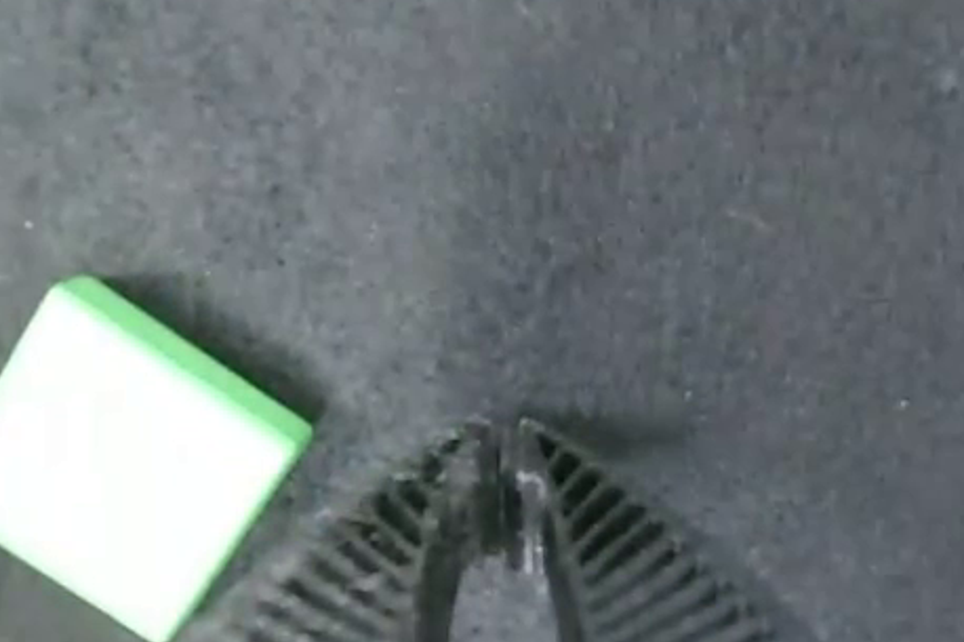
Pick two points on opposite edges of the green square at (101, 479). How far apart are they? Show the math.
True size ≈ 3.6 cm
Edge pixels: (40, 570), (193, 345)
Size in the image = √((193 - 40)² + (570 - 345)²) = 272 px
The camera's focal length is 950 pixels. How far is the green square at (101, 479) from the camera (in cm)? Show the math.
Depth = focal length × true size / size in the image = 950 × 3.6 / 272 = 12.6 cm
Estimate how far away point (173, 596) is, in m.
0.124
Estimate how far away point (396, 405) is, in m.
0.125
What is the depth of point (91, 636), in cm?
13.6
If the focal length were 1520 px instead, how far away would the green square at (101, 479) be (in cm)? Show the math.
Depth = focal length × true size / size in the image = 1520 × 3.6 / 272 = 20.1 cm
